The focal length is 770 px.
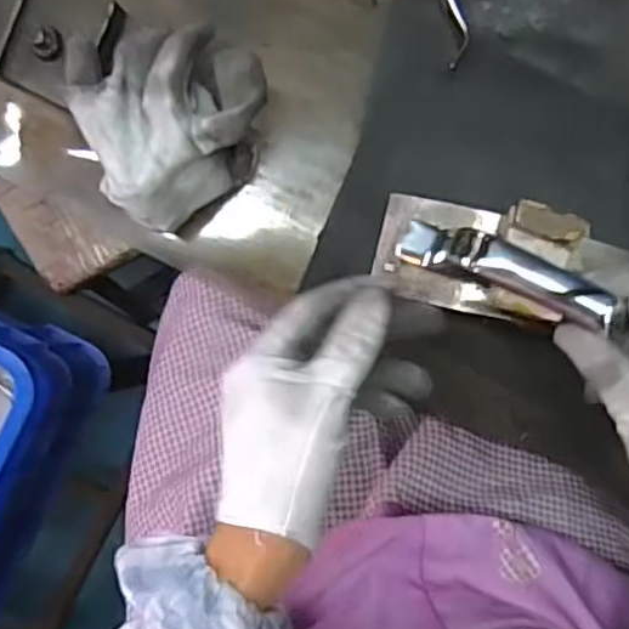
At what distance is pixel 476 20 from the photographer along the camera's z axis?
0.446 m

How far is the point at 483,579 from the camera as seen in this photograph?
412mm

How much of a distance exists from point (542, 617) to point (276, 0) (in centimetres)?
37.0

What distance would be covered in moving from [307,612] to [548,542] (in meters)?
0.141

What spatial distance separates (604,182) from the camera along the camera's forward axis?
0.435m

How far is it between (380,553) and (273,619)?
9.7 centimetres

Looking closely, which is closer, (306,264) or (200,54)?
(200,54)

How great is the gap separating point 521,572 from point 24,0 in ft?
1.315

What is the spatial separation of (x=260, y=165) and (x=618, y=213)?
203mm

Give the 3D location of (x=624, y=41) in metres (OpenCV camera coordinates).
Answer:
(0.173, -0.148, 0.441)

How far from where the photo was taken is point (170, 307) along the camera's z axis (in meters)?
0.598

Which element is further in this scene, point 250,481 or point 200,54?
point 200,54

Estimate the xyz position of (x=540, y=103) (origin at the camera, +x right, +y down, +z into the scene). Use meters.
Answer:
(0.125, -0.113, 0.436)

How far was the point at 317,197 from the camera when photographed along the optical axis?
453 mm

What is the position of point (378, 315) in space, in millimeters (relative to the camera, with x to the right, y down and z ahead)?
(29, 1, 342)

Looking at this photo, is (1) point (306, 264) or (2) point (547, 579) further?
(1) point (306, 264)

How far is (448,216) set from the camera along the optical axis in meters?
0.390

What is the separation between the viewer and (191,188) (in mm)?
421

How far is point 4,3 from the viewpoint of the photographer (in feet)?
1.436

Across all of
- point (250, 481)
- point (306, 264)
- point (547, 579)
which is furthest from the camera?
point (306, 264)

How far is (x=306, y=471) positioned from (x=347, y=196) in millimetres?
184

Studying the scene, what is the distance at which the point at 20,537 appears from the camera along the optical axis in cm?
73.9

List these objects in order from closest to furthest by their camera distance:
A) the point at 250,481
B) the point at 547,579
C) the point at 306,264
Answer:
the point at 250,481
the point at 547,579
the point at 306,264
